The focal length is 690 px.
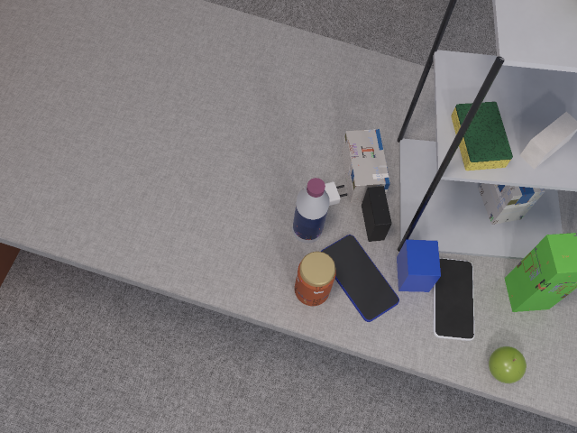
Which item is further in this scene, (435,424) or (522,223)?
(435,424)

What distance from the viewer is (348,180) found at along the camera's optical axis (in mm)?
1324

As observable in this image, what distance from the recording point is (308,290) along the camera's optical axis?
3.786 ft

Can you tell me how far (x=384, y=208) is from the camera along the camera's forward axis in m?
1.236

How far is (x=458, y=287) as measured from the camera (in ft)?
4.109

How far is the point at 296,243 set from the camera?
4.201 ft

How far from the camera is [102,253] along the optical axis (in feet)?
4.102

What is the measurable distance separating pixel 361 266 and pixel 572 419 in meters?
0.448

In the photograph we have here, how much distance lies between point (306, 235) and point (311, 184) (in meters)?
0.144

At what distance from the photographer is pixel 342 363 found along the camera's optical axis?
203.3cm

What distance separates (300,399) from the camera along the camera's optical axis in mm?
1982

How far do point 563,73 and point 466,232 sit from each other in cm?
33.9

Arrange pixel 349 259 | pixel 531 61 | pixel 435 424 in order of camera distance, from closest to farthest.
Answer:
pixel 531 61 → pixel 349 259 → pixel 435 424

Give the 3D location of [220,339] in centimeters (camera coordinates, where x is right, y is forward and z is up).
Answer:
(-20.1, 204.3, -36.4)

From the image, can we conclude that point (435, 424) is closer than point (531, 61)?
No

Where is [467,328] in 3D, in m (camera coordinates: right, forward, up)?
(0.320, 1.219, -0.201)

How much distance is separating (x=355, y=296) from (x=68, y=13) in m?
0.854
